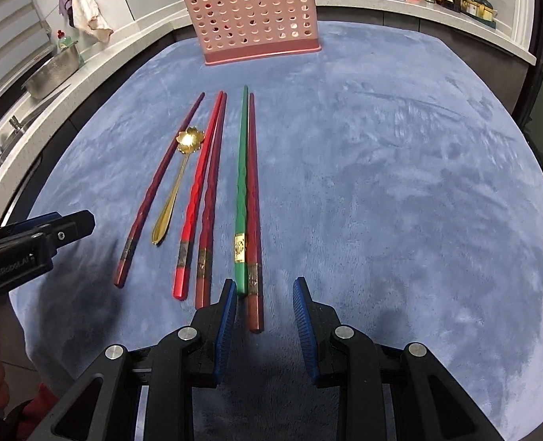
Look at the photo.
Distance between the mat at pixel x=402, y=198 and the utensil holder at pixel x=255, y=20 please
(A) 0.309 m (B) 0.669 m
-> A
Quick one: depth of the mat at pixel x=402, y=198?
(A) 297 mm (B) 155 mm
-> B
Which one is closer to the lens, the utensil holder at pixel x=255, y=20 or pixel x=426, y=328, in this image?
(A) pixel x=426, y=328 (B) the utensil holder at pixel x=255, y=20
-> A
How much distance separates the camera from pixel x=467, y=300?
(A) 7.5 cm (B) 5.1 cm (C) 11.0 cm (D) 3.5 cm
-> C
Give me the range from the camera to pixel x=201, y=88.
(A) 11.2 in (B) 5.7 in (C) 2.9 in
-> A
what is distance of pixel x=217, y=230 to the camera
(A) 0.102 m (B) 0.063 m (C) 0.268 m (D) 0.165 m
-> D
